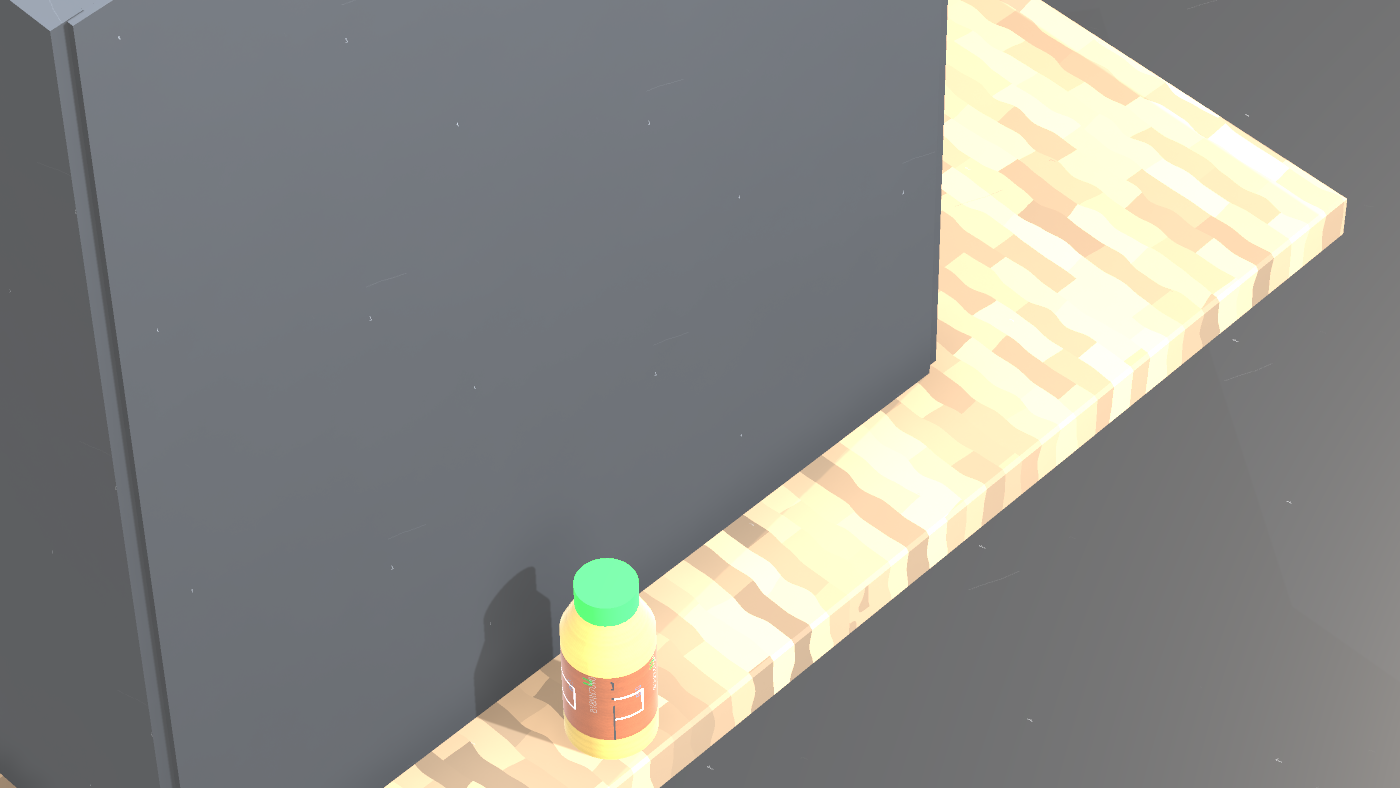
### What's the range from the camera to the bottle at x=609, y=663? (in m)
Approximately 2.38 m.

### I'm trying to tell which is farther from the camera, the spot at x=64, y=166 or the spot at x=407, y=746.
The spot at x=407, y=746.

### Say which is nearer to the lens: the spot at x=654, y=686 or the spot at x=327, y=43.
The spot at x=327, y=43.

